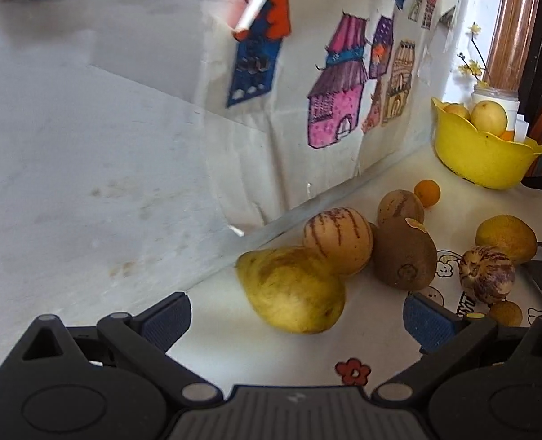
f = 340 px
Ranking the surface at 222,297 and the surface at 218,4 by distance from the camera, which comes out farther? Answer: The surface at 222,297.
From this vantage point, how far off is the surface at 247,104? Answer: About 0.185 metres.
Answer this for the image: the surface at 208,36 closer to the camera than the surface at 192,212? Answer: Yes.
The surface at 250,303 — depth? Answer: About 0.214 metres.
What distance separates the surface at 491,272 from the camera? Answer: About 0.218 metres.
